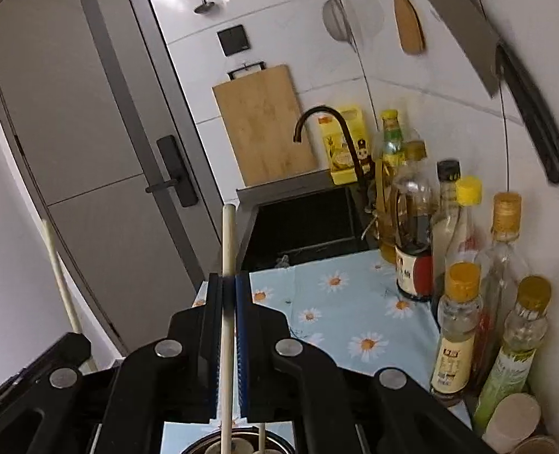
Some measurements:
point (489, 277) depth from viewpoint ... 278 millimetres
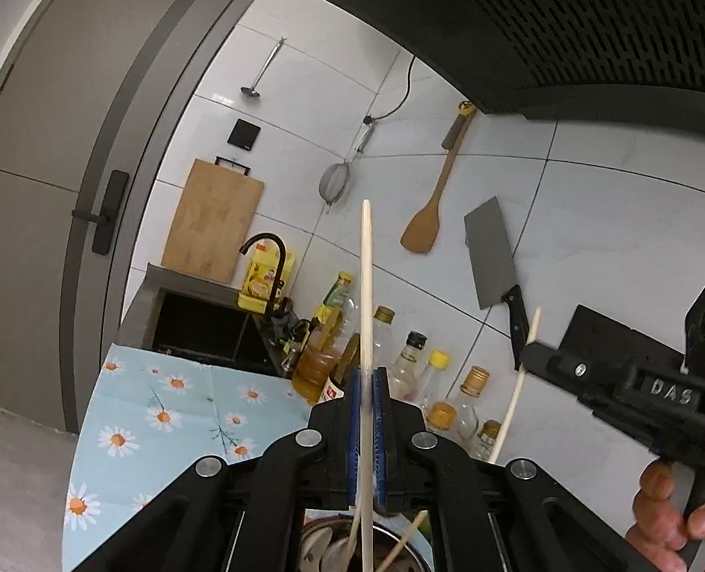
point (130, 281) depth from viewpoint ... 902 millimetres
